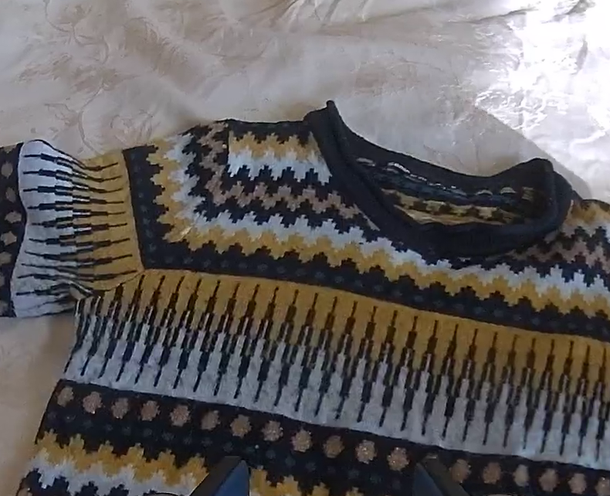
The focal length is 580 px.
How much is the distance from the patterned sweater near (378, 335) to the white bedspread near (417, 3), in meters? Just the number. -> 0.393
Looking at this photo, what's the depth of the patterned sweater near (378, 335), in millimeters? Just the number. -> 333
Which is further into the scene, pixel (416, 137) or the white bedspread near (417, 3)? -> white bedspread near (417, 3)
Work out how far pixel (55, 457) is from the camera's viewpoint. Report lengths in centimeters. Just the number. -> 28.0
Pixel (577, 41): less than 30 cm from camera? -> no
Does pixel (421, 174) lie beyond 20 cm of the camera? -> yes
